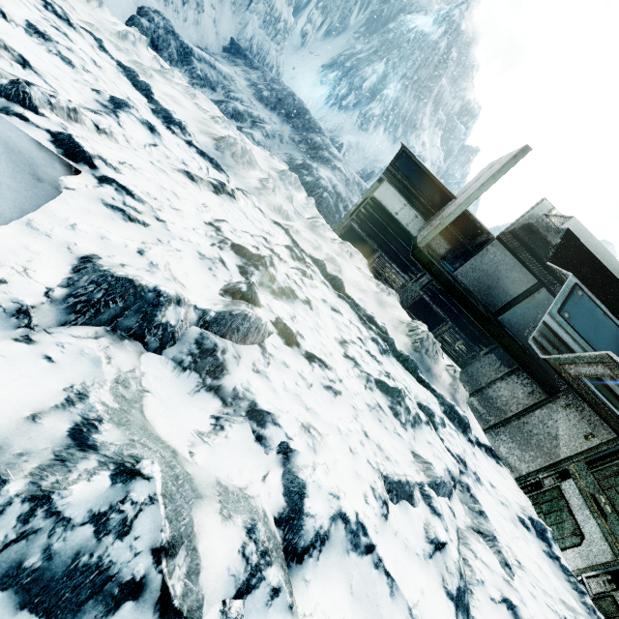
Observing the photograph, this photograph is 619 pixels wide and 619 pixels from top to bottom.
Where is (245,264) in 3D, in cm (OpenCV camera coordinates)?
(-71, -49, 339)

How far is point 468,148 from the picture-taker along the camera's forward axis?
45.7 metres

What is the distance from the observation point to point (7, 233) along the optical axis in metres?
1.59

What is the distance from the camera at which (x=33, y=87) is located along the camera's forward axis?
2.93m

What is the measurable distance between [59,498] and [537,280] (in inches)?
395

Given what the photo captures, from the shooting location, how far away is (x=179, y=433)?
5.23ft

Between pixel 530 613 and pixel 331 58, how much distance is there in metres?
41.3

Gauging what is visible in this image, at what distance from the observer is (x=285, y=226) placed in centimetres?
774

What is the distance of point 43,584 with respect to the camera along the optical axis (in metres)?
0.85

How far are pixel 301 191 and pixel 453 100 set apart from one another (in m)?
45.6

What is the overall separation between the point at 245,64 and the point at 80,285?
23.0 meters

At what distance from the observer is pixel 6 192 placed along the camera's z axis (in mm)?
1701

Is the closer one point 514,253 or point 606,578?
point 606,578

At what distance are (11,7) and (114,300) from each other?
5.94 m

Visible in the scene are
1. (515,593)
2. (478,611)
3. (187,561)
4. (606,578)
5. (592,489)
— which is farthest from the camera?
(592,489)

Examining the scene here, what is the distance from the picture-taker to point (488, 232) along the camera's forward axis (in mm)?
8523

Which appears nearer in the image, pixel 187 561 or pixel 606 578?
pixel 187 561

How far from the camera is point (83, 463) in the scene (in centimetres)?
101

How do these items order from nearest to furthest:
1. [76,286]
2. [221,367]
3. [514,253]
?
[76,286] → [221,367] → [514,253]

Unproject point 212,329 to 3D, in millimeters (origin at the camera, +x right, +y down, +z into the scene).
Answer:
(-688, 140, 2189)

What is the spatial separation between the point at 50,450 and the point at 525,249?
9.39 meters

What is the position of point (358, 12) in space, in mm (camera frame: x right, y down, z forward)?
(5237, -31891, 33188)

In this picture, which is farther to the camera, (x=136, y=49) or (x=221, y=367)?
(x=136, y=49)
